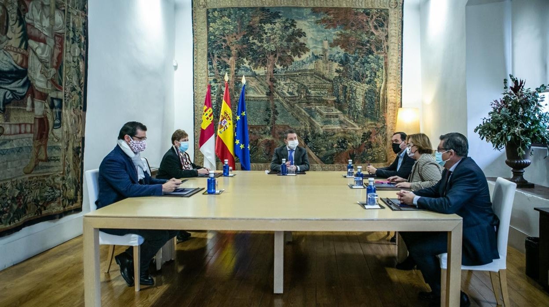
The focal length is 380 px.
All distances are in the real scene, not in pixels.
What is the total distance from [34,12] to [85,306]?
2826mm

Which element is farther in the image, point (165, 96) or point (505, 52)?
point (165, 96)

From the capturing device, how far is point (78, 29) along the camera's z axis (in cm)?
421

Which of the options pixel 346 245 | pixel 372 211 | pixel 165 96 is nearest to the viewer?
pixel 372 211

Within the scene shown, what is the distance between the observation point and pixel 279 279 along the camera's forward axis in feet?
9.21

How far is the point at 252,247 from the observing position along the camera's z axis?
3.96 meters

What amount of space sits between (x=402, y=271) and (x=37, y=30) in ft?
13.2

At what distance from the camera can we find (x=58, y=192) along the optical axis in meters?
3.94

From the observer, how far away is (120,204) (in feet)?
8.71

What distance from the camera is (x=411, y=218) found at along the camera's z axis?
2207 mm

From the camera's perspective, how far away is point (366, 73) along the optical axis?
6.99 meters

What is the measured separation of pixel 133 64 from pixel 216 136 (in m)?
2.08

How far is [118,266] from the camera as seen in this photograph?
11.2 feet

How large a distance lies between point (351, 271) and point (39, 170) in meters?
3.07

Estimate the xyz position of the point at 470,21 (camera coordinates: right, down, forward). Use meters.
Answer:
(2.62, -1.76, 5.13)

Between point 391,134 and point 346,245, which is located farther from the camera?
point 391,134

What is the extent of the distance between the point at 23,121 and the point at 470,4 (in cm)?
547

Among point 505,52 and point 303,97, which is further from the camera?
point 303,97

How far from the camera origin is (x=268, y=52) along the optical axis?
22.9 feet

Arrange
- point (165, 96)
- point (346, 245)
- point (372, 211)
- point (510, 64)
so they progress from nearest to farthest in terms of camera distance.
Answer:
point (372, 211) < point (346, 245) < point (510, 64) < point (165, 96)

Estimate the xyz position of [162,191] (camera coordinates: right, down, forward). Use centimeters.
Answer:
(-88, 29, 300)

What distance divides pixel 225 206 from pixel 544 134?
11.0 ft

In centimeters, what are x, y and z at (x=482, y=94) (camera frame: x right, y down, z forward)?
(277, -79, 510)
